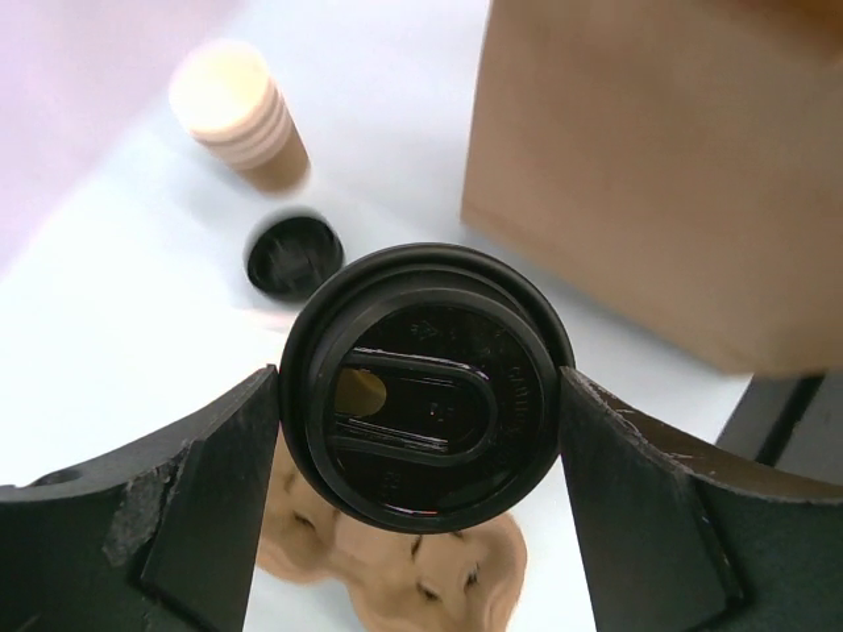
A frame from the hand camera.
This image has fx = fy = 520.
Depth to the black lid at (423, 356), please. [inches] About 5.6 in.
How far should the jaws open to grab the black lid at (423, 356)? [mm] About 78 mm.
